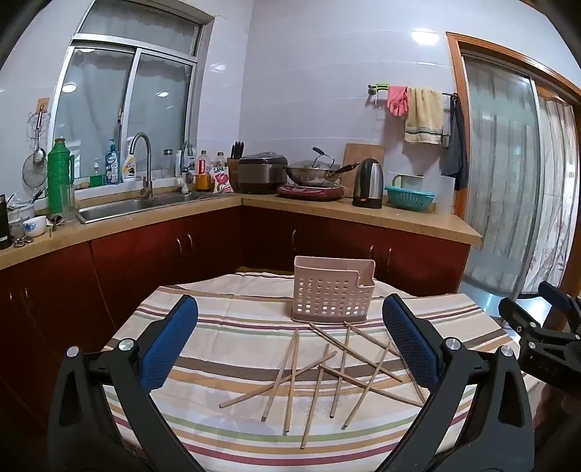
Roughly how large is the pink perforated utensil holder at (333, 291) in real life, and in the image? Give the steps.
Physical span ≈ 15.3 cm
Edge pixels: (331, 323), (335, 258)
Span in pixels = √((335 − 331)² + (323 − 258)²) = 65 px
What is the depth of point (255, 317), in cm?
50.4
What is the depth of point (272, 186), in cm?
126.8
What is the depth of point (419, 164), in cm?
115.9
